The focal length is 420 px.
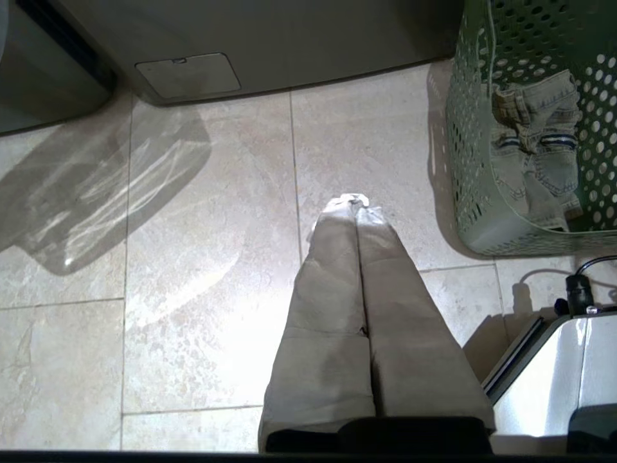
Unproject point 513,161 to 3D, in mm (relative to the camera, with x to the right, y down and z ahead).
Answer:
(326, -112, 655)

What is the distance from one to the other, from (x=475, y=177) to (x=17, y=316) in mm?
828

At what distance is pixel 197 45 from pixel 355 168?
335 millimetres

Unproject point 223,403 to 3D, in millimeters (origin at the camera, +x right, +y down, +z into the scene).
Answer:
(-143, 288, 693)

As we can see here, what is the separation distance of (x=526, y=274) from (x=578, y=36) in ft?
1.249

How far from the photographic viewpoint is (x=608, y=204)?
0.615 meters

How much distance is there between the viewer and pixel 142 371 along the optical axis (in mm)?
723

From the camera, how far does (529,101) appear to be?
0.638 metres

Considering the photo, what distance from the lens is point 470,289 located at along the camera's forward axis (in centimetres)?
68.9

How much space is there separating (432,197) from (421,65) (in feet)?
0.882

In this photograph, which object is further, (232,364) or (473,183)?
(232,364)

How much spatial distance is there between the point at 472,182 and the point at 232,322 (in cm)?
45.3

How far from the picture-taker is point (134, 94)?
0.862 m

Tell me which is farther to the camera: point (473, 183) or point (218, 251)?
point (218, 251)

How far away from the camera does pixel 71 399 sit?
727mm

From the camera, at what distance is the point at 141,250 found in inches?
30.65

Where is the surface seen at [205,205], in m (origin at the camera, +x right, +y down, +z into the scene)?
(-0.194, -0.050, 0.785)

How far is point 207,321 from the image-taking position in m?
0.731

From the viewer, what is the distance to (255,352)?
0.707 m

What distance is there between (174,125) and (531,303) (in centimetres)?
73.3
